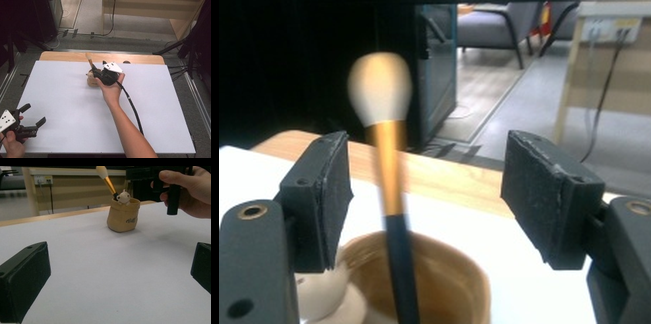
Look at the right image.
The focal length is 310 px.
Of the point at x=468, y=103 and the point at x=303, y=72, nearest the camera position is the point at x=303, y=72.
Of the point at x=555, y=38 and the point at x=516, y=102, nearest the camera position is the point at x=516, y=102.
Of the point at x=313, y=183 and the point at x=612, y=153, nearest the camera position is the point at x=313, y=183.
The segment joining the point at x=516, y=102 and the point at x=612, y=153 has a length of 0.79m.
